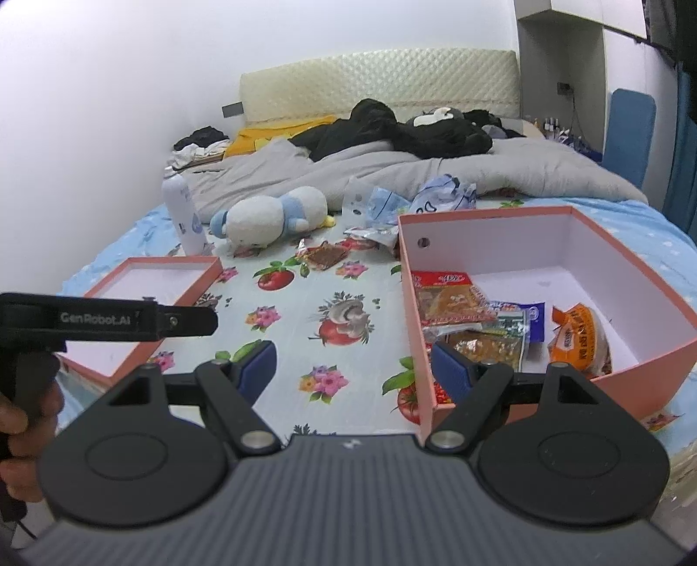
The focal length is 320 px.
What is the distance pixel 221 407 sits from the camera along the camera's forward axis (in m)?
0.07

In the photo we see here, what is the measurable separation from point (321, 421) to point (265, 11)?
2.39m

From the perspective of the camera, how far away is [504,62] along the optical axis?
1600 millimetres

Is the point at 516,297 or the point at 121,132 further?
the point at 121,132

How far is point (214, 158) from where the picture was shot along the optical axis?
1.81 m

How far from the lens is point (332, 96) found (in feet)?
6.08

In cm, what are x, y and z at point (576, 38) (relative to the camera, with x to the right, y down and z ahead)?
(140.1, -145.6, 126.9)

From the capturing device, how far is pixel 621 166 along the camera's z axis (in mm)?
1267

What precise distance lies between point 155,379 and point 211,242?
774 millimetres

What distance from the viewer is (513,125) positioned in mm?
1478

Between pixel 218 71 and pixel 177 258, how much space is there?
194.6cm

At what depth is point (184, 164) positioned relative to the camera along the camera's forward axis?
180.5 centimetres

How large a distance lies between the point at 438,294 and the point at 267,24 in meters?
2.22

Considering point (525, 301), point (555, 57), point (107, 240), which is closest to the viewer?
point (525, 301)

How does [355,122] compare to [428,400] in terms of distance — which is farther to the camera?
[355,122]

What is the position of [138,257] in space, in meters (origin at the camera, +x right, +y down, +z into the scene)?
(-0.606, -0.033, 0.763)

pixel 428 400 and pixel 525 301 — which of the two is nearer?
pixel 428 400

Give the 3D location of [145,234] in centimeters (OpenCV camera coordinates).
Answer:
(-68.3, -11.4, 89.5)

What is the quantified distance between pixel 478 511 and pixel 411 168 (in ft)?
2.76

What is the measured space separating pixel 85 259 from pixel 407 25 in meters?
2.30

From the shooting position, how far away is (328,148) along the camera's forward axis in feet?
3.52

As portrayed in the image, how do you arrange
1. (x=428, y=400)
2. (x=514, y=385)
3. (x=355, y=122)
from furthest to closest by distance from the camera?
(x=355, y=122) > (x=428, y=400) > (x=514, y=385)

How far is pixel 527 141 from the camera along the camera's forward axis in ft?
3.41
